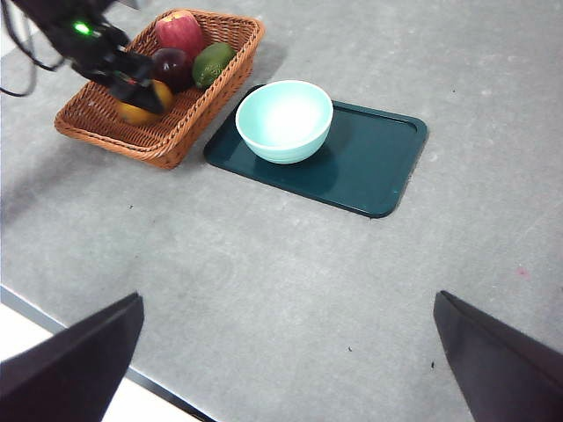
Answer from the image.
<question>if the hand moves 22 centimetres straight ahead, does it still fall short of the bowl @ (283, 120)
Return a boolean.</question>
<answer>True</answer>
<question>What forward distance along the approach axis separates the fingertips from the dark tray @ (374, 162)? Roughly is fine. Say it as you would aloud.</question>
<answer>Thirty-eight centimetres</answer>
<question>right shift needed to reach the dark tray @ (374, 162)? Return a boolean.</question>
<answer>True</answer>
